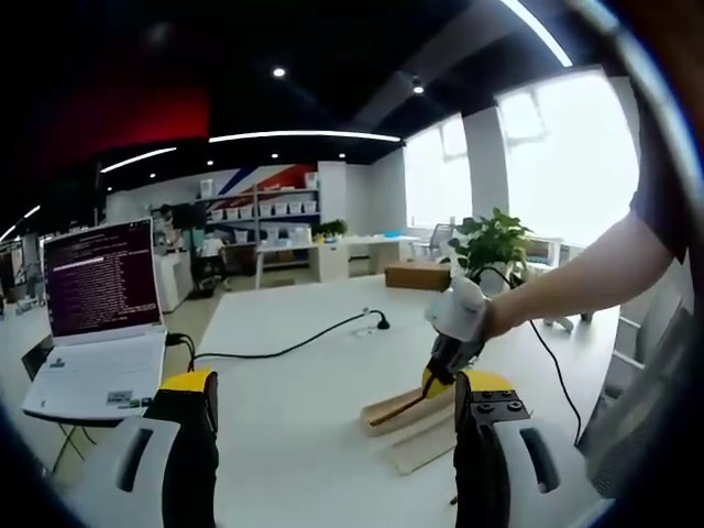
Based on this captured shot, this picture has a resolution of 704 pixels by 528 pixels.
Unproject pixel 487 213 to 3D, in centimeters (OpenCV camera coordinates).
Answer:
(186.5, -74.0, 267.9)

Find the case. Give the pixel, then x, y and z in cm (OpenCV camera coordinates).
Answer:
(422, 439), at (10.8, 25.0, 26.3)

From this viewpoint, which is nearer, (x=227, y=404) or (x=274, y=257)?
(x=227, y=404)

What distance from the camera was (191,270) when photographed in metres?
4.102

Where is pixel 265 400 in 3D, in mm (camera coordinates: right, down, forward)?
(-155, 244, 362)

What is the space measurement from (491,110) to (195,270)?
19.413 feet

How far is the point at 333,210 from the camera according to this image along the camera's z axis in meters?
5.737

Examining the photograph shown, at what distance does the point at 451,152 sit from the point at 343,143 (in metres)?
2.679

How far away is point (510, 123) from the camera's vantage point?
78.75 inches

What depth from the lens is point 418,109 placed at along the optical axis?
120.07 inches

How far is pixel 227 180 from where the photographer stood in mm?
4808

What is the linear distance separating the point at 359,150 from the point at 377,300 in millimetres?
5387

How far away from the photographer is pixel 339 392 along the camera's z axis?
392 millimetres

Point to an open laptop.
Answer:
[95,320]

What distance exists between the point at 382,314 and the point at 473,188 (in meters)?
3.012

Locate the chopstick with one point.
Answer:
[393,414]

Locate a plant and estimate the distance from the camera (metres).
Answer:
(490, 242), 0.856 metres

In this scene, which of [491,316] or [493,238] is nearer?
[491,316]

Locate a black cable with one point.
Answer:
(285,350)

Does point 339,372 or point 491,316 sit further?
point 339,372

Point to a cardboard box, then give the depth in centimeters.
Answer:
(418, 276), 95.0 centimeters

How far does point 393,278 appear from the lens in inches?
39.65

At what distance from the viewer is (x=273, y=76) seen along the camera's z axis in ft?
7.219
